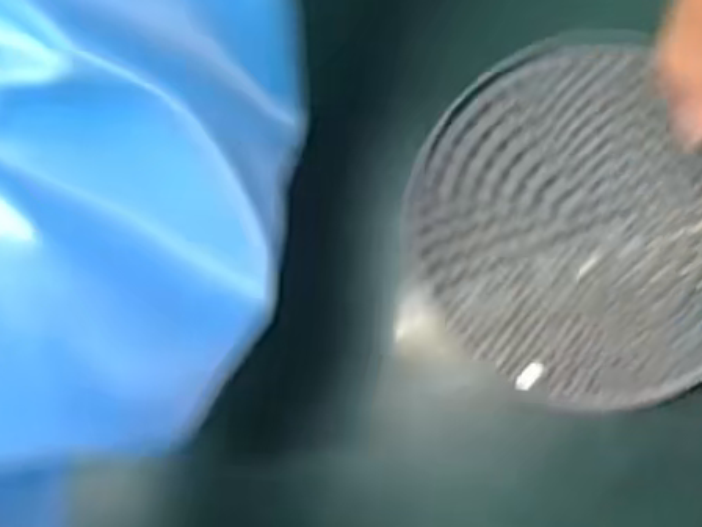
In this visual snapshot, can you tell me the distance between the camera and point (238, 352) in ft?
0.746

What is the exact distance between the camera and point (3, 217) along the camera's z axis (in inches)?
7.92

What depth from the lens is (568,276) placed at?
318 millimetres

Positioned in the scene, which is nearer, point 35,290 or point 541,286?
point 35,290

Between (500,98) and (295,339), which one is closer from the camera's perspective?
(500,98)

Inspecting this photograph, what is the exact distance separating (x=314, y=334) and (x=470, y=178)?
0.088 m

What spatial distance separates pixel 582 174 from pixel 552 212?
0.015m

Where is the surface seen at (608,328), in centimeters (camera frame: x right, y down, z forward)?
(8.2, 2.1, 31.4)

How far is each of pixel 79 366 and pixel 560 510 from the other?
0.213 metres

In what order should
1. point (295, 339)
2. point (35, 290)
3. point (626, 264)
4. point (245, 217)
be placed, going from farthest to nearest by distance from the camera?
point (295, 339) → point (626, 264) → point (245, 217) → point (35, 290)

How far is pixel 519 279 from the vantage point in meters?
0.320

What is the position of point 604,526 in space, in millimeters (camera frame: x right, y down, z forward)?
(88, 92, 346)

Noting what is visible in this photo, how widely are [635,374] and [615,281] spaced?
0.030 m

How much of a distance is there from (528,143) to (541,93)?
0.017 metres

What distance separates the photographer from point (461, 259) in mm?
325

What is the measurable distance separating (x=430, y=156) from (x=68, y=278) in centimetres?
15.7

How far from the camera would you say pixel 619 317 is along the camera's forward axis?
314 mm

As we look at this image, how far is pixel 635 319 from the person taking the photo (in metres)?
0.312

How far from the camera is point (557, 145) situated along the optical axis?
1.054 feet

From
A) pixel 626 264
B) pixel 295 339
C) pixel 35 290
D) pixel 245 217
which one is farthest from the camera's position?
pixel 295 339

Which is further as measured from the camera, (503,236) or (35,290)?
(503,236)

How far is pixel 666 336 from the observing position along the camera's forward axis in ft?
1.014

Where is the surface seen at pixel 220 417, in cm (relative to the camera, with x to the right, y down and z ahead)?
(-4.6, 5.5, 35.4)
